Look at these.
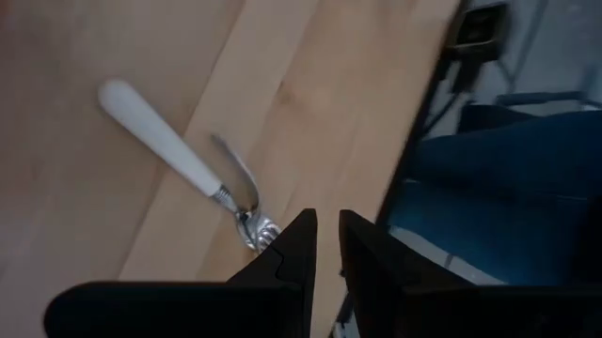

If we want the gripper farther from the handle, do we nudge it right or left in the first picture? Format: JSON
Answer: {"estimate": "right"}
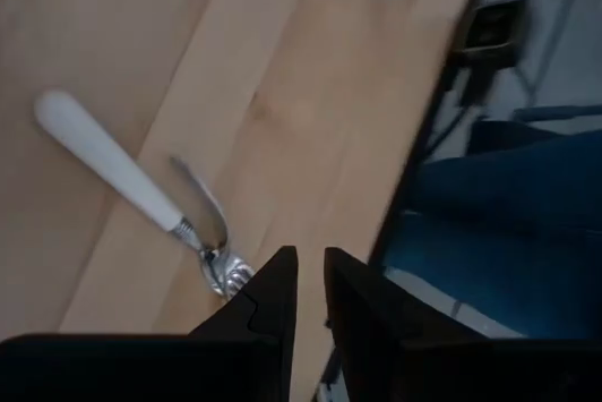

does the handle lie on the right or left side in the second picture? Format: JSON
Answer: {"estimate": "left"}
